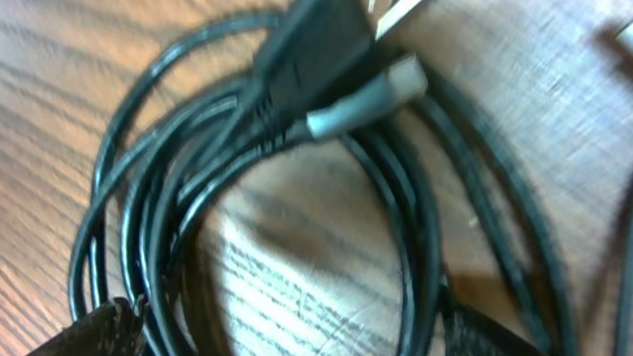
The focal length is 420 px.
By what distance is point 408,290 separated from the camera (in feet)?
0.371

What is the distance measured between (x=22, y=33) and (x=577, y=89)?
16.4cm

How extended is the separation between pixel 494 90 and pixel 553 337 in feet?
0.208

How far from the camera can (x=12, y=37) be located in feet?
0.442

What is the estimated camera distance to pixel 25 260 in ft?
0.488

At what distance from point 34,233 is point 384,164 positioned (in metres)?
0.125

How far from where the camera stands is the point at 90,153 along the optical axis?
13.4cm

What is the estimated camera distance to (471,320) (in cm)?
8.5

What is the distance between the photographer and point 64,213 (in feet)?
0.462

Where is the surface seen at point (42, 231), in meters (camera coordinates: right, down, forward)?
(-0.097, 0.019, 0.144)

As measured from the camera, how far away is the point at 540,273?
107 millimetres

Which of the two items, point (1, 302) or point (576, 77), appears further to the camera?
point (1, 302)

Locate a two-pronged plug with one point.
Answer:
(322, 14)

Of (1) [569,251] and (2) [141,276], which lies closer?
(1) [569,251]

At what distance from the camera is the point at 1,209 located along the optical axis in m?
0.148

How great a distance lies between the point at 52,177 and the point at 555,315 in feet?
0.513

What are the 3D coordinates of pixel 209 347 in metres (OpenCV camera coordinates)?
(-0.034, 0.054, 0.134)

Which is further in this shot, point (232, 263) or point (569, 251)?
point (232, 263)
